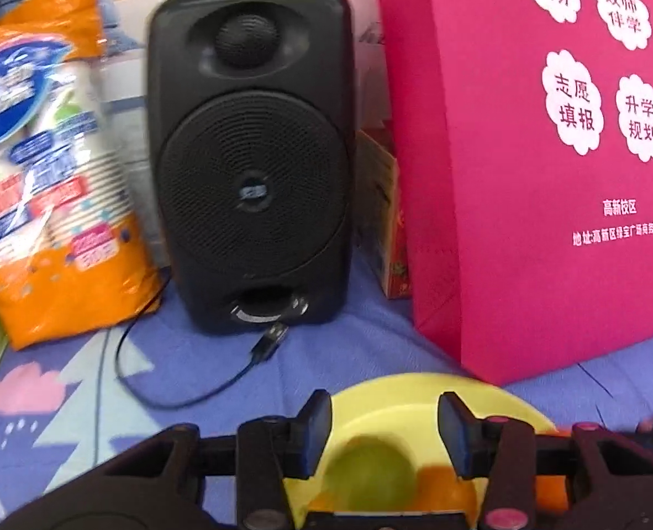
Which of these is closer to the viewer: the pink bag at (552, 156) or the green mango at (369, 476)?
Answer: The green mango.
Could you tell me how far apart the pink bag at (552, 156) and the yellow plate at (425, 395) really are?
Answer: Around 167 mm.
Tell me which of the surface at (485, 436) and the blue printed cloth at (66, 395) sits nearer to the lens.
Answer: The surface at (485, 436).
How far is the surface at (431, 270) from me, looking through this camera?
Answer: Around 239 mm.
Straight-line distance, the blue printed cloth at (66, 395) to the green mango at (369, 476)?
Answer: Around 219 mm.
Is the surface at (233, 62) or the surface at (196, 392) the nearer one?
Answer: The surface at (233, 62).
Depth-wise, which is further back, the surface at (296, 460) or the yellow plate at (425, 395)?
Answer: The yellow plate at (425, 395).
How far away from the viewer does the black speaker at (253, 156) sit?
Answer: Around 230 mm.
